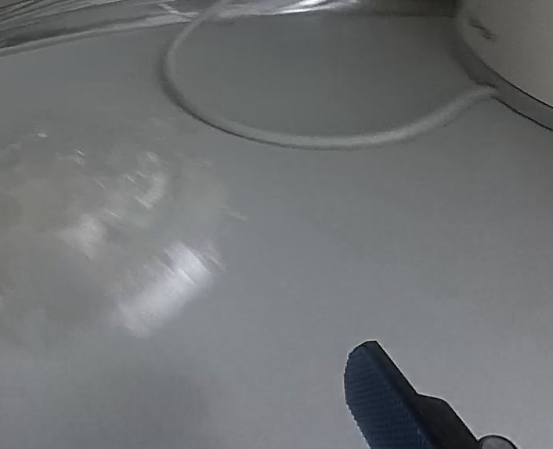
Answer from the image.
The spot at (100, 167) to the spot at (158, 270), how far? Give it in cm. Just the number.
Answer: 4.6
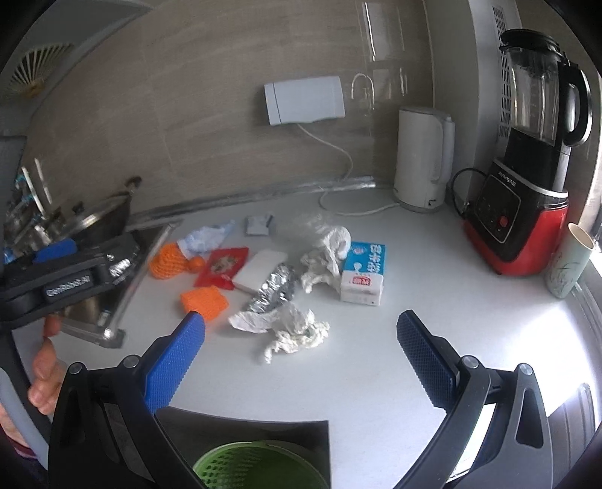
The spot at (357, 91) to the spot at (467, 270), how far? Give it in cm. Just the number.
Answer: 49.7
